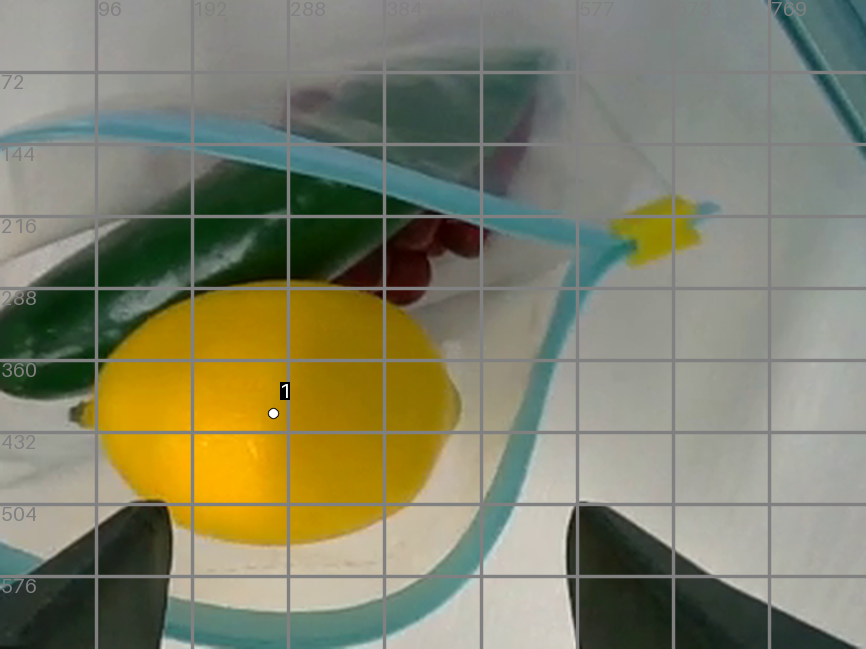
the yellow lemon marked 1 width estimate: 5.9 centimeters
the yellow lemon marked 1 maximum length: 8.9 centimeters
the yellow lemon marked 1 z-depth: 20.9 centimeters
